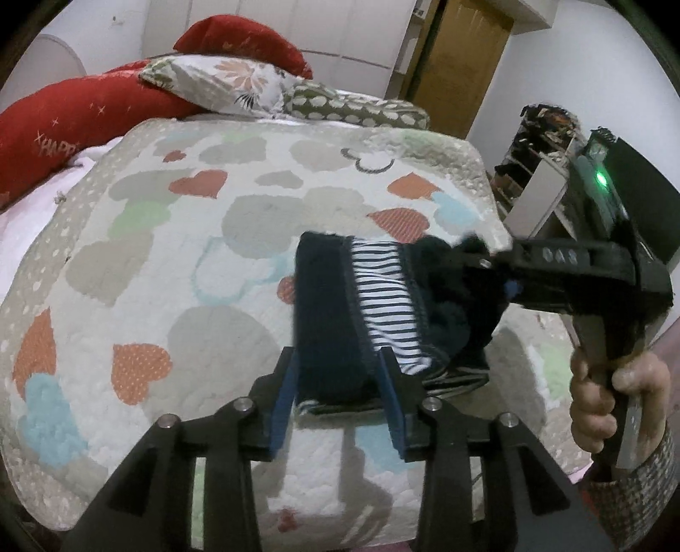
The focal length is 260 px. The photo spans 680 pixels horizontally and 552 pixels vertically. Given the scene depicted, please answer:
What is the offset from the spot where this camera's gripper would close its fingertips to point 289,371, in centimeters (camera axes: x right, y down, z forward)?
(-2.0, 0.1, -2.8)

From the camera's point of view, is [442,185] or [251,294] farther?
[442,185]

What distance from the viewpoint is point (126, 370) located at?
0.486 feet

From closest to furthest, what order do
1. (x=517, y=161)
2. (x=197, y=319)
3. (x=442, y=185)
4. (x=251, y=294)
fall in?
(x=197, y=319) < (x=251, y=294) < (x=442, y=185) < (x=517, y=161)

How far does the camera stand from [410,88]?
6.911 ft

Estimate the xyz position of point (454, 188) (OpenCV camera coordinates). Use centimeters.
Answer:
(23.7, -19.7, 46.9)

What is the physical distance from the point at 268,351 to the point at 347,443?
0.304ft

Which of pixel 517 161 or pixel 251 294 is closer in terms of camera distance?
pixel 251 294

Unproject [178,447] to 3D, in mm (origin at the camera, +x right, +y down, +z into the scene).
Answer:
(-48, 49, 56)

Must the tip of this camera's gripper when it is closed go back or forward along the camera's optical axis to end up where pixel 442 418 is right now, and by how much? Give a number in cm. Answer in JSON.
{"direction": "back", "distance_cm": 6.1}

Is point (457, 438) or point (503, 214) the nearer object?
point (457, 438)

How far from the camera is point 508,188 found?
1765 mm

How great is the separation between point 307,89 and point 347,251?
607mm

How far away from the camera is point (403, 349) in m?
0.160

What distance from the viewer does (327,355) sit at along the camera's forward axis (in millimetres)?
161

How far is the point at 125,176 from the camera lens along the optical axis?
301mm

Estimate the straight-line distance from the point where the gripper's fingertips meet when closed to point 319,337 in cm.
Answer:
4.0

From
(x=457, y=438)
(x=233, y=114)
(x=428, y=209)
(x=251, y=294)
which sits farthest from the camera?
(x=233, y=114)

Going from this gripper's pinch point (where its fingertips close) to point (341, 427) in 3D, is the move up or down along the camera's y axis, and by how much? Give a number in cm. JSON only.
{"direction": "down", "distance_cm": 6.8}

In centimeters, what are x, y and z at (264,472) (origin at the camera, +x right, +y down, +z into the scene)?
(-5.0, 12.6, 13.7)

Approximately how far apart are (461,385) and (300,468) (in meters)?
0.143

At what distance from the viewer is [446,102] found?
215.1 cm

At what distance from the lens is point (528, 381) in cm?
22.2

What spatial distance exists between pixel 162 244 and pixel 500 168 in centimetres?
245.2

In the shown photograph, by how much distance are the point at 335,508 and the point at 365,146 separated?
0.603m

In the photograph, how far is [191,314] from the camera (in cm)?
19.8

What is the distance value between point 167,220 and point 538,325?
1.695 feet
